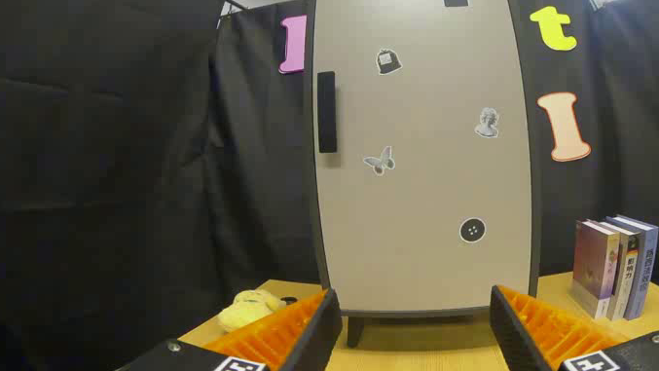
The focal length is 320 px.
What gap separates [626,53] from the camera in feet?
2.29

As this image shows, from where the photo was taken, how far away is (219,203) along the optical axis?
119.4cm

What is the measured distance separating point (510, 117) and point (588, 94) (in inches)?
34.15

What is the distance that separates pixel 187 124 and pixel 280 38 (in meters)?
0.54

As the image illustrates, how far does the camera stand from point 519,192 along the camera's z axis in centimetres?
41.2

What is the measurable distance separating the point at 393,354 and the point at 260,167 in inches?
34.78

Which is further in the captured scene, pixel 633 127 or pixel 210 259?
pixel 210 259

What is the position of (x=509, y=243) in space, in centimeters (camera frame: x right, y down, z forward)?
(26.6, 10.9, 42.2)

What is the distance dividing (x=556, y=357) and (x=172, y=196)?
1.22m

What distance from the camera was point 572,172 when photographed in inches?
35.41

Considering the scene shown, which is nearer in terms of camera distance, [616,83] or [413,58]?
[413,58]

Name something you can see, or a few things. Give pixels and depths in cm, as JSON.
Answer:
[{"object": "nearby closed cabinet", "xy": [421, 127], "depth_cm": 45.4}]

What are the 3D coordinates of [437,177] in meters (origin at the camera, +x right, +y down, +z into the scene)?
(0.159, -0.012, 0.452)

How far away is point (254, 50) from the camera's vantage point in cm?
119.0

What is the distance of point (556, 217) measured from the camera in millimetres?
927

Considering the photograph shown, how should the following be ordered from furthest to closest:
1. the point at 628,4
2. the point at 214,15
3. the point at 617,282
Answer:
the point at 214,15
the point at 628,4
the point at 617,282

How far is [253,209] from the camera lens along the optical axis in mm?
1194

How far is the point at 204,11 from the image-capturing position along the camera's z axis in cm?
119.7
